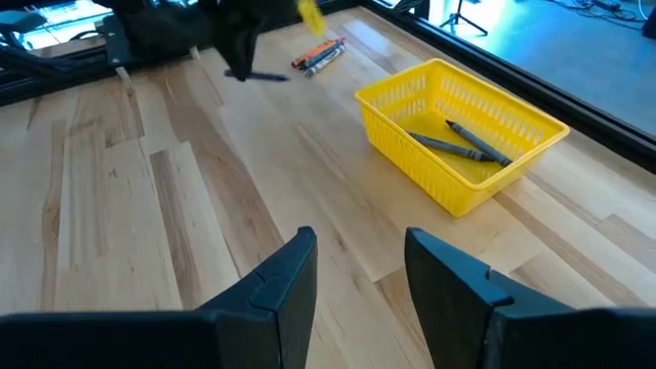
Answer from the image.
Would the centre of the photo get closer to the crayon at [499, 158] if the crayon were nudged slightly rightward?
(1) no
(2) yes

1

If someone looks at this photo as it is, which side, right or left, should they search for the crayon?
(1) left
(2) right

2

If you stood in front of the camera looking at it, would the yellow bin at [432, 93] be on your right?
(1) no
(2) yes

1

